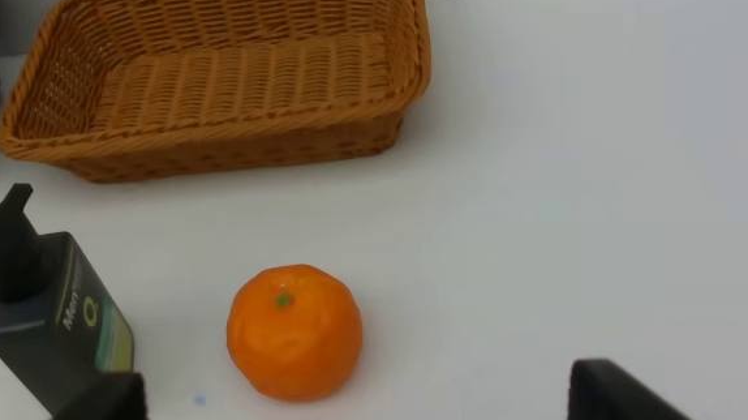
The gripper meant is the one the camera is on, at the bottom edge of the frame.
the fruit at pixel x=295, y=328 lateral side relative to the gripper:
Left
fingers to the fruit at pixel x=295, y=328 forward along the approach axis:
24.0 cm
